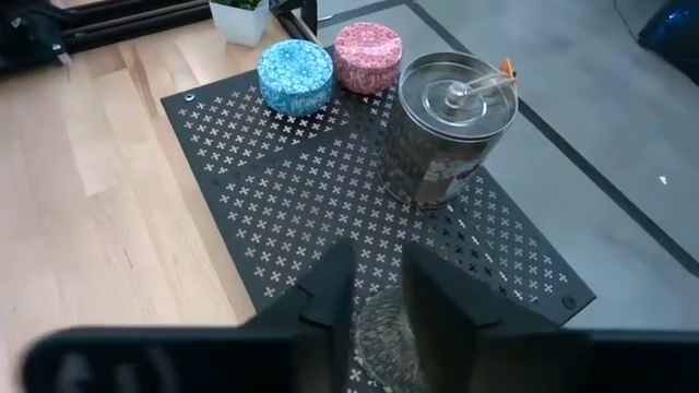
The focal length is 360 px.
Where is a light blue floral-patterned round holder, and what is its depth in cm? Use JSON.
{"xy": [295, 66], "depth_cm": 28.8}
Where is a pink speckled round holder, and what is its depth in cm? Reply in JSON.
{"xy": [367, 56], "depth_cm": 30.1}
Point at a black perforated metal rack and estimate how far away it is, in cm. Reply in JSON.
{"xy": [297, 195], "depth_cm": 27.5}
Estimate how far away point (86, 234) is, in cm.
37.9
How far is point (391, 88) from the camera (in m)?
0.342
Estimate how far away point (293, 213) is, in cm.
26.7
